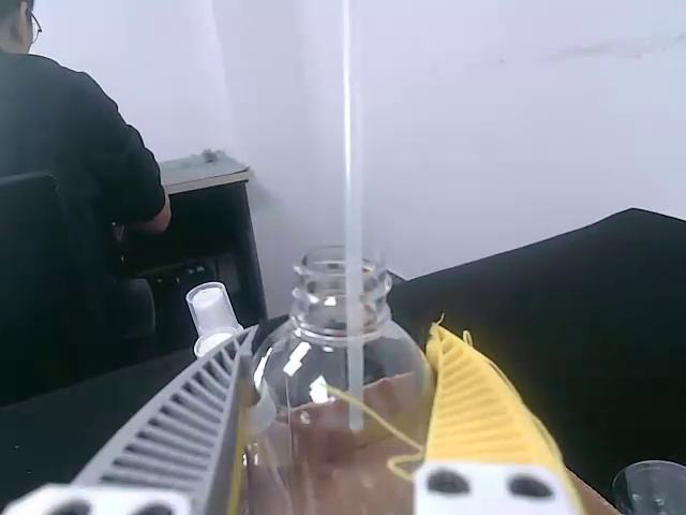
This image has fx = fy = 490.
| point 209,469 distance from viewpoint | 8.2 cm. |
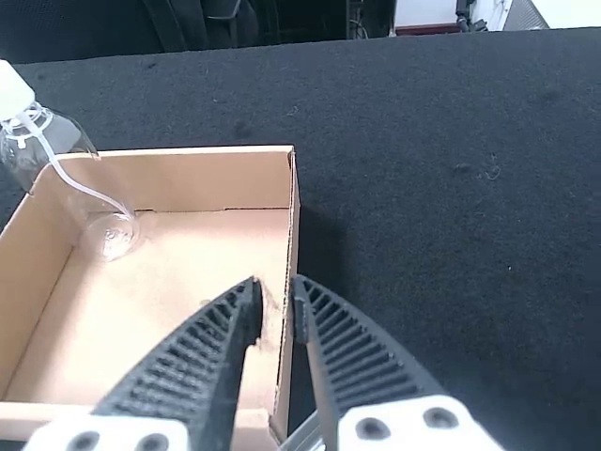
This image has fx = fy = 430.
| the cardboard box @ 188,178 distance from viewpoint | 26.7 cm. |
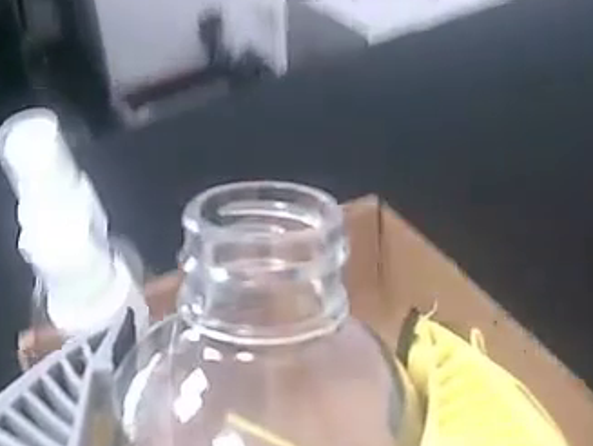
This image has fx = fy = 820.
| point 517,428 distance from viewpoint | 10.2 cm. |
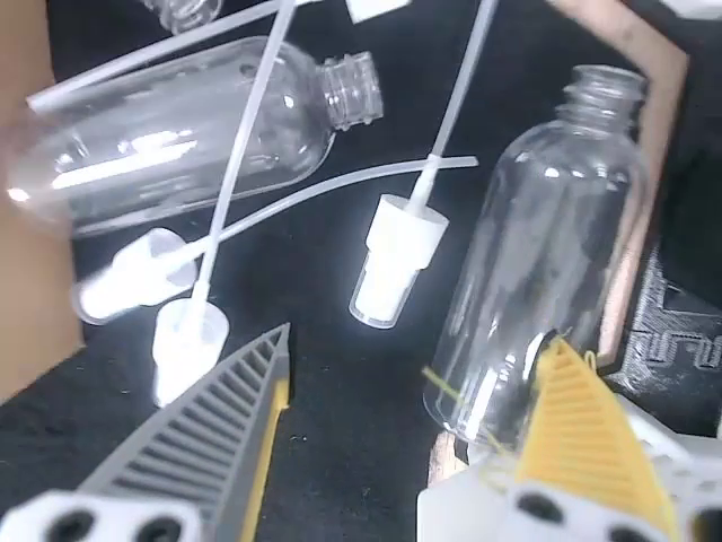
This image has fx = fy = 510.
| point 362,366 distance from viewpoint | 19.9 cm. |
